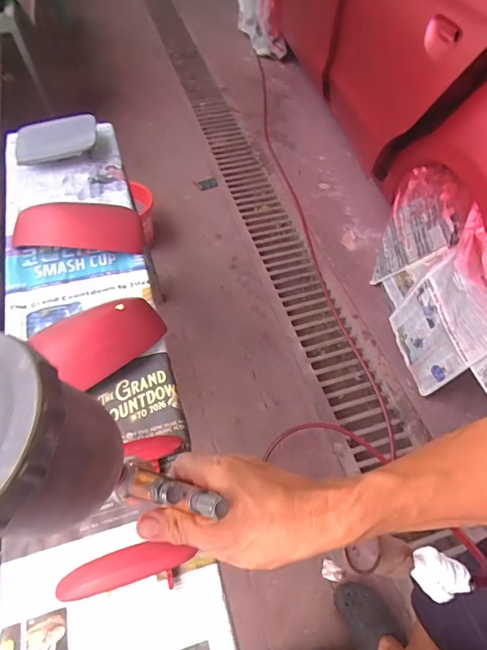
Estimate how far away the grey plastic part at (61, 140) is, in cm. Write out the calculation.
Endpoints: (14, 148), (96, 133)
Actual size ~ 19.4 cm
Size in the image = sqrt((96 - 14)**2 + (148 - 133)**2) = 83 px
Focal length ~ 410 px
Depth = focal length * actual size / size in the image = 410 * 19.4 / 83 = 95.8 cm
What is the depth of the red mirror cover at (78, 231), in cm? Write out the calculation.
Endpoints: (14, 224), (143, 231)
Actual size ~ 24.8 cm
Size in the image = sqrt((143 - 14)**2 + (231 - 224)**2) = 129 px
Depth = focal length * actual size / size in the image = 410 * 24.8 / 129 = 78.8 cm
